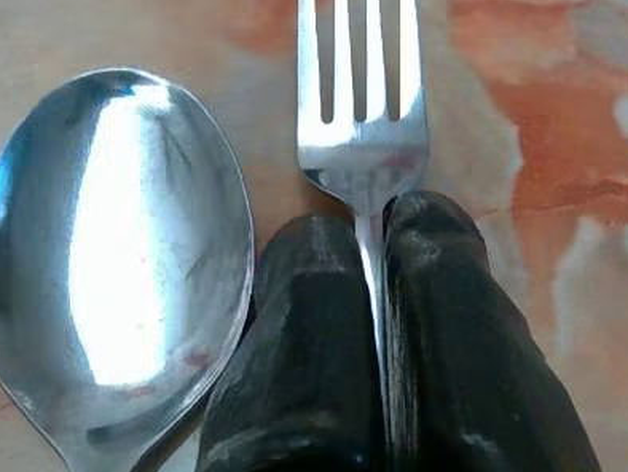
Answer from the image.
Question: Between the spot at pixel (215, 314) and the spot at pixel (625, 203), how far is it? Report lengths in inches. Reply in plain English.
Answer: The distance is about 4 inches.

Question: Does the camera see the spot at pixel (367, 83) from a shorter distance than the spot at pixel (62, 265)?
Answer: Nope.

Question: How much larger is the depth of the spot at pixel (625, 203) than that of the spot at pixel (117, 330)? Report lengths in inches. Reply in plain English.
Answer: That's about 2 inches.

